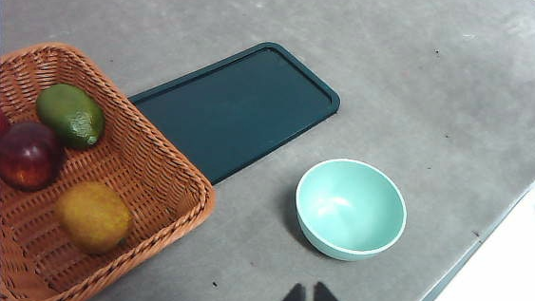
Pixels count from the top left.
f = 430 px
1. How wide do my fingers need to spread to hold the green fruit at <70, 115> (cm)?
5.0 centimeters wide.
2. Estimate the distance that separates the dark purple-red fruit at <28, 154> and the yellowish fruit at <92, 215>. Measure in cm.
That's roughly 8.8 centimeters.
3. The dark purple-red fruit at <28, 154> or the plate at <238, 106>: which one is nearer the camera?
The dark purple-red fruit is nearer.
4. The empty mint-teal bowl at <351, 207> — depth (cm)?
I'd estimate 51.5 centimeters.
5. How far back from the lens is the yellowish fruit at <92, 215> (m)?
That's 0.391 meters.
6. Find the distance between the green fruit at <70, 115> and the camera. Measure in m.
Around 0.442 meters.
